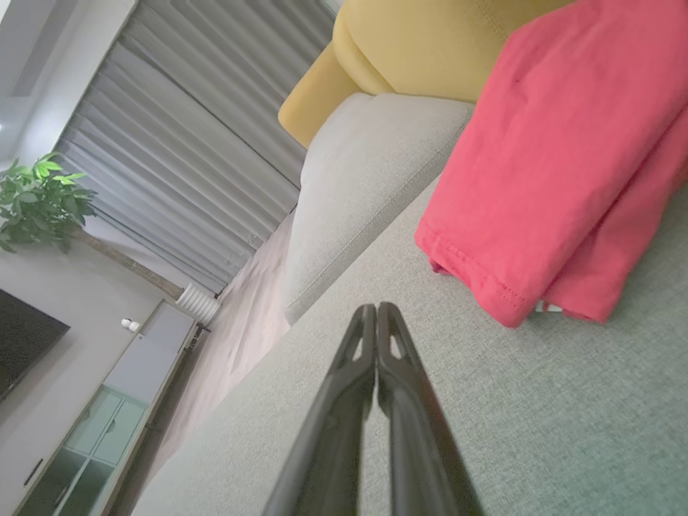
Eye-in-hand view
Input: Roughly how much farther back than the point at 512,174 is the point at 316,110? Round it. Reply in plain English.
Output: The point at 316,110 sits deeper in the scene than the point at 512,174, by 255 centimeters.
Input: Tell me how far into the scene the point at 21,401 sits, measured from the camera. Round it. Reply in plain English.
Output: The z-distance from the camera to the point at 21,401 is 215 centimeters.
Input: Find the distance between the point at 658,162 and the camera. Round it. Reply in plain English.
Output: The z-distance from the camera to the point at 658,162 is 14 centimeters.
